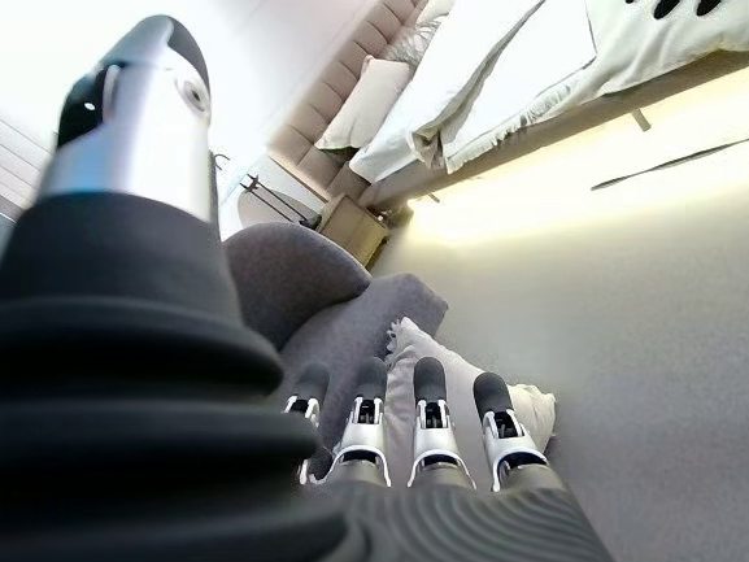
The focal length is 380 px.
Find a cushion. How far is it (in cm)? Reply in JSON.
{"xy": [384, 78], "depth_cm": 225.6}
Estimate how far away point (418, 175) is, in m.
1.760
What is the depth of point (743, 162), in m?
0.798
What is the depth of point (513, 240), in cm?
125.6
